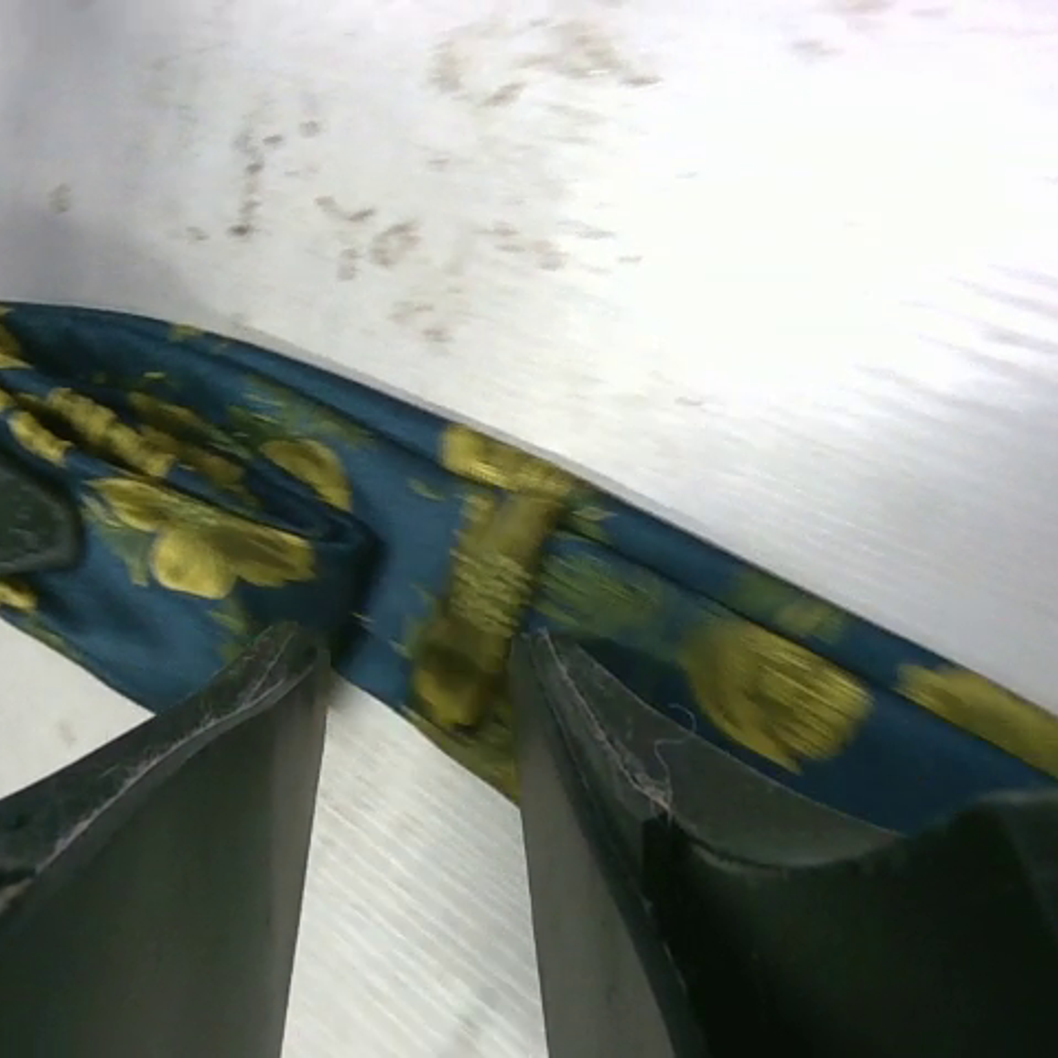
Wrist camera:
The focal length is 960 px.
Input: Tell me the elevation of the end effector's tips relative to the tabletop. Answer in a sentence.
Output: The tips are 28 millimeters up.
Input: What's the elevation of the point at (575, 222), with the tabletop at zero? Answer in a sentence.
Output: Its height is 0 millimeters.
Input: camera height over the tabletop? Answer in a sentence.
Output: It's 150 millimeters up.
